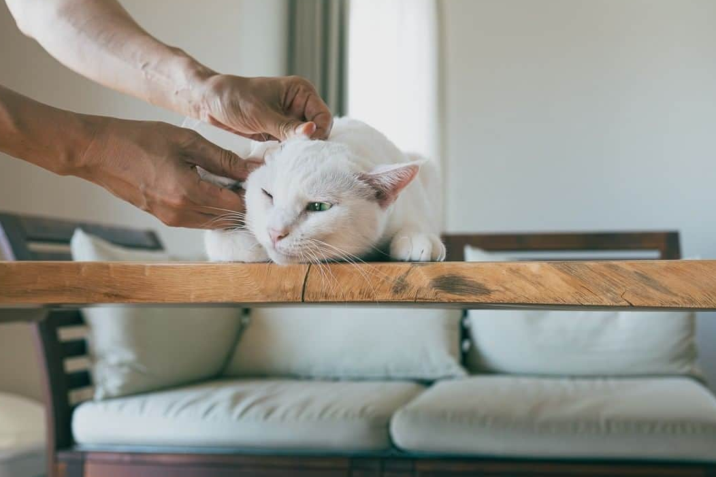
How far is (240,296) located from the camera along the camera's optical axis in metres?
0.69

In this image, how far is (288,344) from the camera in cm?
214

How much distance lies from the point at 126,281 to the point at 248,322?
156cm

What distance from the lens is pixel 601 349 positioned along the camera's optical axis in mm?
2046

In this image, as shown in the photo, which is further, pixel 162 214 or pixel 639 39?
pixel 639 39

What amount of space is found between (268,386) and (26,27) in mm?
1118

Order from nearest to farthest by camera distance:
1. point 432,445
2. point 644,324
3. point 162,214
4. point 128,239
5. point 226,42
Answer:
point 162,214 < point 432,445 < point 644,324 < point 128,239 < point 226,42

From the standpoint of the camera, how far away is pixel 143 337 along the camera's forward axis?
1.84m

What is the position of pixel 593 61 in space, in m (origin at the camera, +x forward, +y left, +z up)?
(3.25, -1.08, 0.81)

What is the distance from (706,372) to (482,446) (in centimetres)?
190

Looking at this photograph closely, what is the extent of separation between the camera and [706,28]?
10.2 feet

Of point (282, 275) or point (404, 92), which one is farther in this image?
point (404, 92)

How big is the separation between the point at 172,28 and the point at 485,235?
1495mm

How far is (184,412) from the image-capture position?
1.70 meters

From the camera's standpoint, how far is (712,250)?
10.2ft

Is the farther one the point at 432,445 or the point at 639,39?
the point at 639,39

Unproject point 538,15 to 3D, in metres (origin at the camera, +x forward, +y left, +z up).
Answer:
(3.30, -0.84, 1.03)

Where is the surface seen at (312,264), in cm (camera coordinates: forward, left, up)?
(73, 5, -3)

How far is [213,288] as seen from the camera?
2.31 ft

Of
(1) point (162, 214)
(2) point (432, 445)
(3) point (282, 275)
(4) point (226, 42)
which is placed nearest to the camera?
(3) point (282, 275)

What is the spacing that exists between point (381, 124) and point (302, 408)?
6.12 feet

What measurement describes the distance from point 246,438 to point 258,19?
2053 millimetres

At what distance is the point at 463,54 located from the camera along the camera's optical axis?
3.38 m
